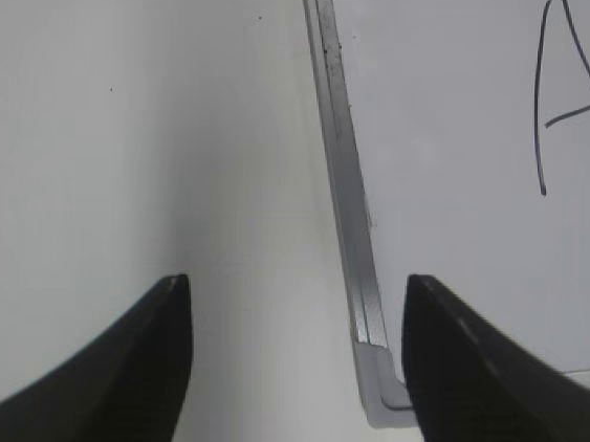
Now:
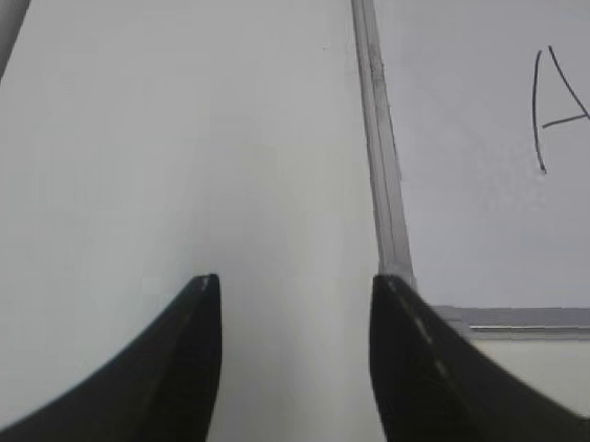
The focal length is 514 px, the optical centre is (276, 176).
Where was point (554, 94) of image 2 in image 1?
[563, 72]
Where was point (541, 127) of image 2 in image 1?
[543, 125]
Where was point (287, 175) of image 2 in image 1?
[231, 226]
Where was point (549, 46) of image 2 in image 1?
out of view
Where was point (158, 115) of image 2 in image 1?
[60, 150]
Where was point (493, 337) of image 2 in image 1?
hidden
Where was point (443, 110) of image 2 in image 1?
[420, 110]
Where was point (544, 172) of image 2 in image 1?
[544, 195]
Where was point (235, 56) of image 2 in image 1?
[144, 42]
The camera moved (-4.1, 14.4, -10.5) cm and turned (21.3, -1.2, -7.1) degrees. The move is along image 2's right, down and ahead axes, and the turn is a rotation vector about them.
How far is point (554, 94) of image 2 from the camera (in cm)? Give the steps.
Match in image 1: (563, 72)
Lens distortion: small
Without the rotation = (563, 72) rotated by (-21.3, 1.2, 7.1) degrees = (578, 303)
Disparity in y = 303 - 94 = 209 px
Pixels from centre = 303 - 176 = 127 px
Depth = (focal length · move down - pixels from centre · move ahead) / disparity = (514 · 14.4 - 127 · (-10.5)) / 209 = (7401.6 - (-1333.5)) / 209 = 8735.1 / 209 = 41.8 cm
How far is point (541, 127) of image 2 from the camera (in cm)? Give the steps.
Match in image 1: (543, 125)
Lens distortion: small
Without the rotation = (543, 125) rotated by (-21.3, 1.2, 7.1) degrees = (562, 357)
Disparity in y = 357 - 127 = 230 px
Pixels from centre = 357 - 176 = 181 px
Depth = (focal length · move down - pixels from centre · move ahead) / disparity = (514 · 14.4 - 181 · (-10.5)) / 230 = (7401.6 - (-1900.5)) / 230 = 9302.1 / 230 = 40.4 cm
